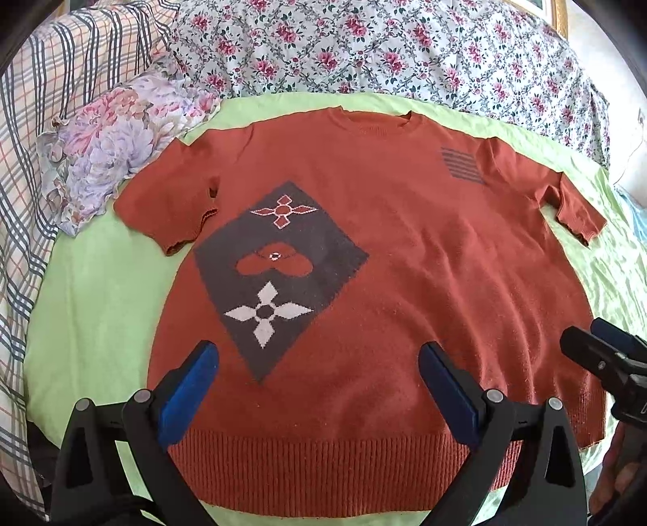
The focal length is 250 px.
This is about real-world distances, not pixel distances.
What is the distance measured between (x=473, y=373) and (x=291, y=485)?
15.4cm

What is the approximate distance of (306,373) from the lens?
16.8cm

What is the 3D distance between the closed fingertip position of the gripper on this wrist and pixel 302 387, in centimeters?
5.6

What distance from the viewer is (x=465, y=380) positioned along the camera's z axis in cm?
7.4

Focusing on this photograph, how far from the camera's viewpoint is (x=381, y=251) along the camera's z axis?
23.6 centimetres

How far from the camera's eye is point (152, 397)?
6.2cm

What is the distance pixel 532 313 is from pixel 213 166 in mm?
457

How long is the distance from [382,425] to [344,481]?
48 millimetres

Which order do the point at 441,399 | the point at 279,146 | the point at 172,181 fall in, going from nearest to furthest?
the point at 441,399, the point at 172,181, the point at 279,146

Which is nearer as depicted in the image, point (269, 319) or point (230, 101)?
point (269, 319)

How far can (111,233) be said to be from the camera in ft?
0.900

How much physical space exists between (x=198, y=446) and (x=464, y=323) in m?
0.224

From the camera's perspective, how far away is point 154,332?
0.189m

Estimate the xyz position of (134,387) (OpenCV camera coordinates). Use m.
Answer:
(-0.161, 0.100, 0.154)

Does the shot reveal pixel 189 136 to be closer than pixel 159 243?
No

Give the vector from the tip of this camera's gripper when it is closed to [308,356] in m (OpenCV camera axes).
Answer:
(-0.008, 0.027, 0.045)

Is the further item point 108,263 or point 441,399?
point 108,263

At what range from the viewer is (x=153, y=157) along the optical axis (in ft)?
1.279

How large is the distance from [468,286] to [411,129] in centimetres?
32.2

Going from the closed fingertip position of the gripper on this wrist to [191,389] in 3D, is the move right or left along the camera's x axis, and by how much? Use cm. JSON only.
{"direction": "left", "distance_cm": 4.8}

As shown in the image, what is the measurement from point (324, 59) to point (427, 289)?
1.647ft

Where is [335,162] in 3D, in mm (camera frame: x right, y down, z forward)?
(23, -156, 332)

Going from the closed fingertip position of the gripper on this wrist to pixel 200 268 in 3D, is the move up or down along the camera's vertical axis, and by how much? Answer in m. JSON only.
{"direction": "up", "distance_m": 0.038}

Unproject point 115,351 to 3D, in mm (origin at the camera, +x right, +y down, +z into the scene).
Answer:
(-199, 77, 173)

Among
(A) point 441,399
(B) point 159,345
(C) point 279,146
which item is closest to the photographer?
(A) point 441,399

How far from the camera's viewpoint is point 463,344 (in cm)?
16.8

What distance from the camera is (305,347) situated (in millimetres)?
179
